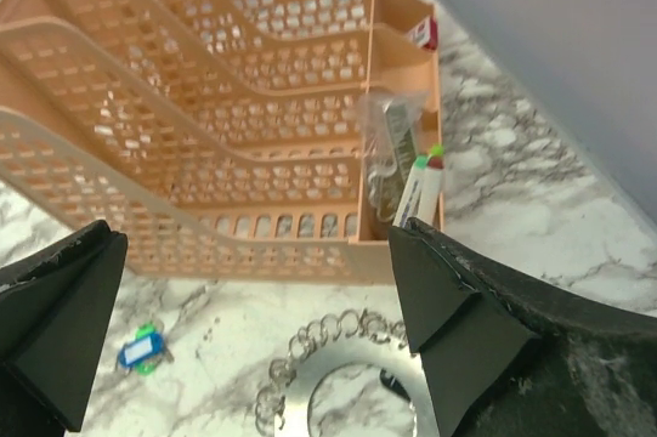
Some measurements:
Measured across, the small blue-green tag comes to 4.7 centimeters.
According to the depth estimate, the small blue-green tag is 46.0 centimeters from the camera.
